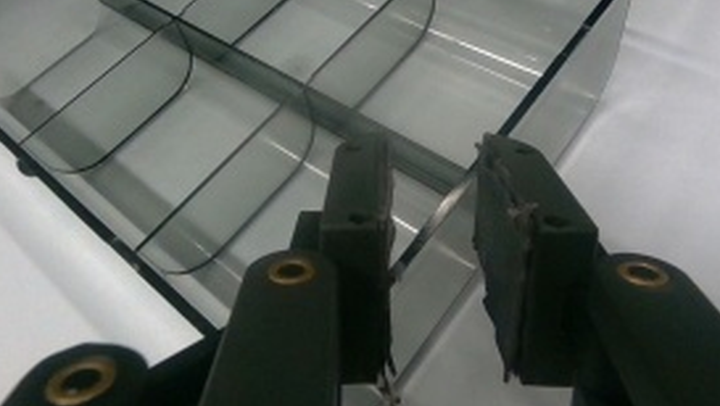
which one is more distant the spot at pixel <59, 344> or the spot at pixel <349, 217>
spot at pixel <59, 344>
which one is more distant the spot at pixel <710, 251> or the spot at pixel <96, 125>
spot at pixel <96, 125>
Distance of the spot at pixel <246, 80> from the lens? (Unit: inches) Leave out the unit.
7.3
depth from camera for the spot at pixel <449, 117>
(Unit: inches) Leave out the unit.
6.7
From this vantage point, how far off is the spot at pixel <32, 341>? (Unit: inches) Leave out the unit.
6.4
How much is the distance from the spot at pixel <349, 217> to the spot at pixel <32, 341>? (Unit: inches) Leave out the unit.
5.0
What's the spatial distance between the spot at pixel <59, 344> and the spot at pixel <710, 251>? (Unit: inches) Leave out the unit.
6.7
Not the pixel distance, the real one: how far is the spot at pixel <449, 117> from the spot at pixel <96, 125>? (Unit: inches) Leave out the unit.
4.4
